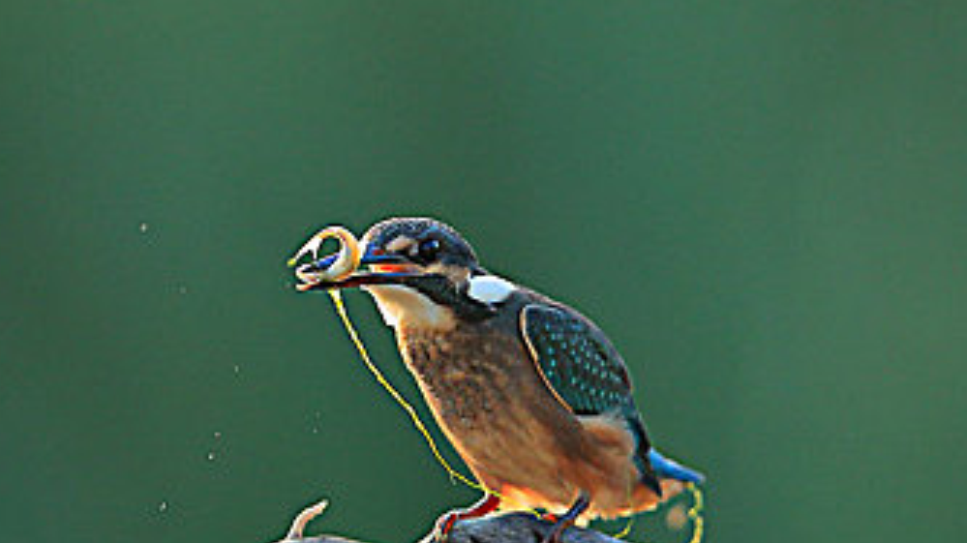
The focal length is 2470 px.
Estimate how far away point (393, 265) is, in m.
0.753
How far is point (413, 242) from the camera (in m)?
0.751
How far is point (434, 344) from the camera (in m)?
0.769
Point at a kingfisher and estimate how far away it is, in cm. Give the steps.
Location: (506, 378)
Endpoints: (323, 230), (649, 509)
Size in pixels = √((649 - 323)² + (509 - 230)²) = 429 px
Real size ≈ 13.4 cm
Distance = focal length · real size / size in pixels = 2470 · 13.4 / 429 = 77.2 cm
